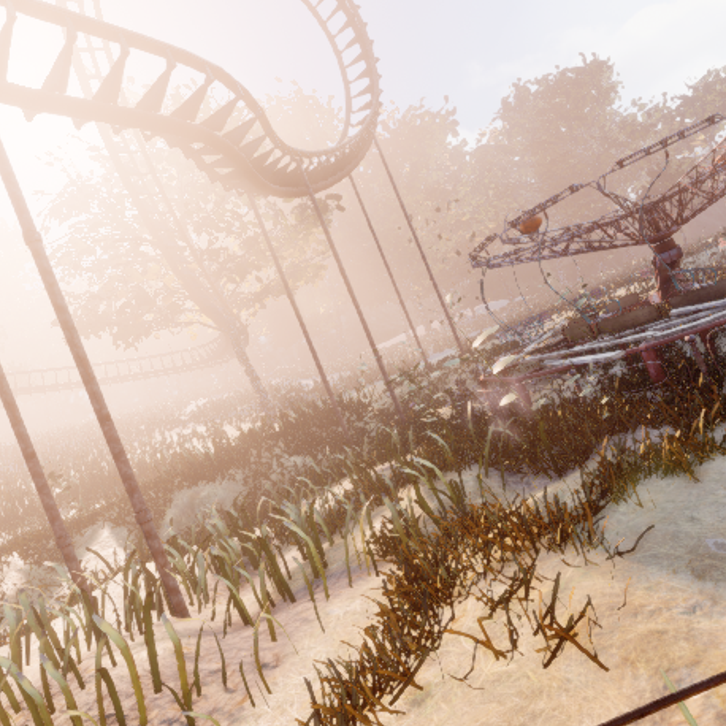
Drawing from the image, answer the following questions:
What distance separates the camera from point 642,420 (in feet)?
23.3

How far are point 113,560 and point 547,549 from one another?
12.5 meters

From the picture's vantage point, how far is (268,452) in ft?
56.5

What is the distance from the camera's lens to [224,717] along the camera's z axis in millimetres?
4832

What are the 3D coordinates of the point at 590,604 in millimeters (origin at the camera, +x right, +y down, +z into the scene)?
(1684, 1771, 3696)

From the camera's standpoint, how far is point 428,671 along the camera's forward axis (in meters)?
4.10

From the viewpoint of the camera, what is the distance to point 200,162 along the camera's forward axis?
14210mm

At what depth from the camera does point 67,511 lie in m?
20.9

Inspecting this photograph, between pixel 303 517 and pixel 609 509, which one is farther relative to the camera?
pixel 303 517

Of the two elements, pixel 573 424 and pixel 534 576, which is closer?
pixel 534 576

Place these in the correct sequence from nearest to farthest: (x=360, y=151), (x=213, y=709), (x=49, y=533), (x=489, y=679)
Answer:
(x=489, y=679) → (x=213, y=709) → (x=49, y=533) → (x=360, y=151)

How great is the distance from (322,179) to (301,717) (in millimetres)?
19064

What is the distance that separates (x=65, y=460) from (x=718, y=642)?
3263 cm

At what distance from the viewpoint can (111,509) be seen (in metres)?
16.0

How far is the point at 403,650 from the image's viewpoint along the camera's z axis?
15.0 ft

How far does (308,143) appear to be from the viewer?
243ft

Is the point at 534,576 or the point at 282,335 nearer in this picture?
the point at 534,576

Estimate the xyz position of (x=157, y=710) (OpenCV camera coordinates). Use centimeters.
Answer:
(-191, 327, 507)

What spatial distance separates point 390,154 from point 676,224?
68.9m

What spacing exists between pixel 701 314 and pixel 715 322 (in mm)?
1106

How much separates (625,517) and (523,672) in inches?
86.7

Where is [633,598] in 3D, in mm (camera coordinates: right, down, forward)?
(2106, 1818, 3870)

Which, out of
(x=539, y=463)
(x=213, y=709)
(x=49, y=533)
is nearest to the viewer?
(x=213, y=709)
